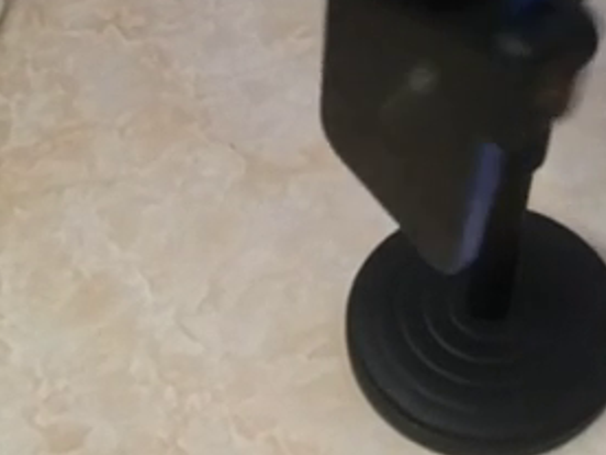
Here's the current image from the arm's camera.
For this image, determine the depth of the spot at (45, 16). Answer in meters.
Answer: 0.659m
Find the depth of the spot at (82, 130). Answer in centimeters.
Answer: 58.6cm
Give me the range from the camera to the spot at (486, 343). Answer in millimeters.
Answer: 437mm
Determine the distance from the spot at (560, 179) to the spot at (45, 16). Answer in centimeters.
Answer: 33.2cm
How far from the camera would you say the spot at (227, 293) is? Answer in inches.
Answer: 19.7in
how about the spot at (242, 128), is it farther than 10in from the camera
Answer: yes
